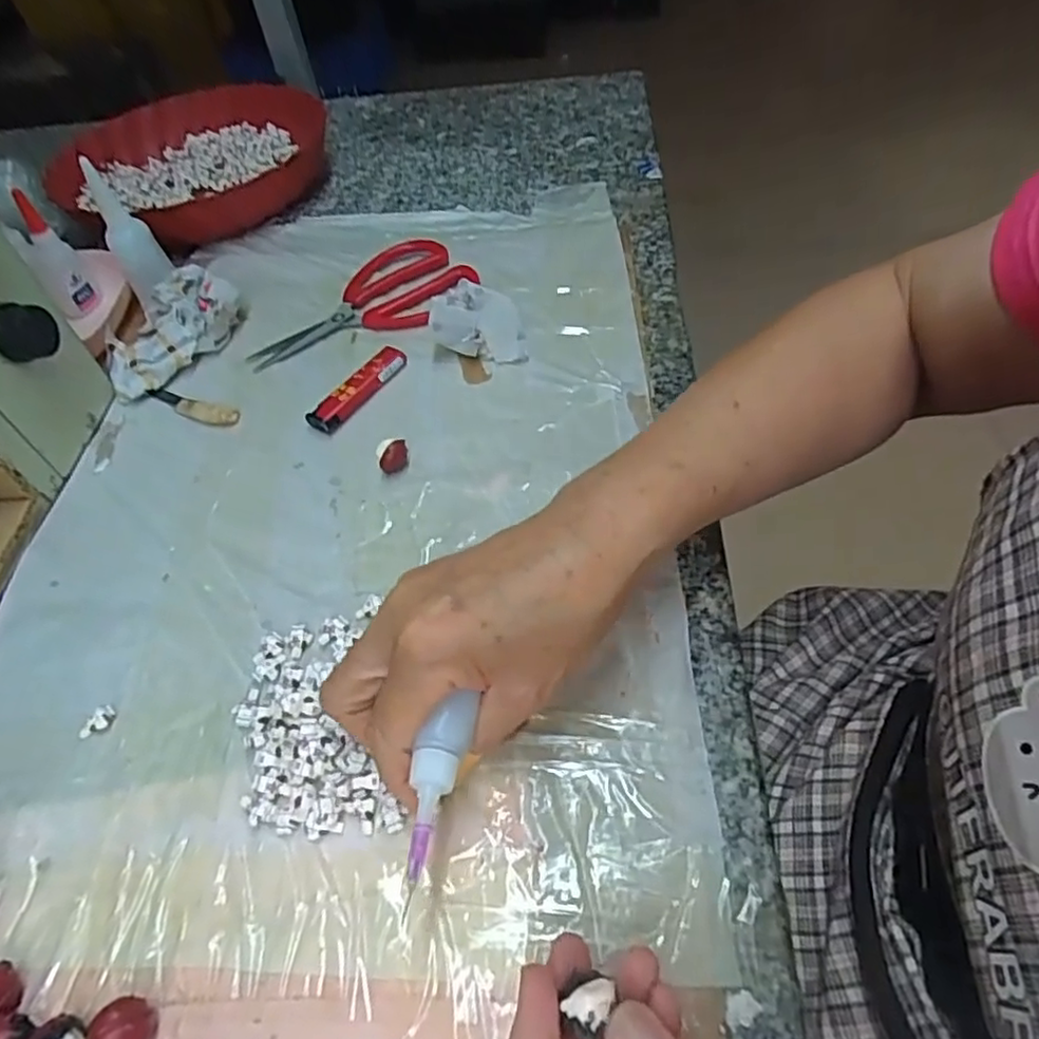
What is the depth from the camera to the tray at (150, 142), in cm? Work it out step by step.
Opposite edges: (47, 197), (326, 116)
Actual size parallel to the image plane: about 26.6 cm
Apparent size = sqrt((326 - 47)^2 + (197 - 116)^2) = 291 px
Focal length: about 690 px
Depth = focal length * actual size / apparent size = 690 * 26.6 / 291 = 63.1 cm
